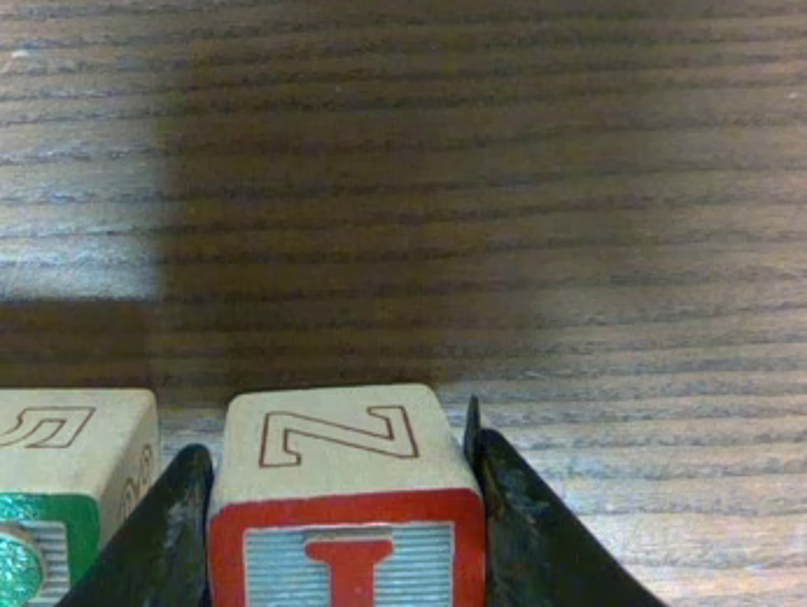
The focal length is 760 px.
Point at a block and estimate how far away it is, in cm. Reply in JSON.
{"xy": [348, 517], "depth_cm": 7.9}
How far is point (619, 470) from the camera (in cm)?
11.3
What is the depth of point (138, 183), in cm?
10.5
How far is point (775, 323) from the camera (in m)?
0.110
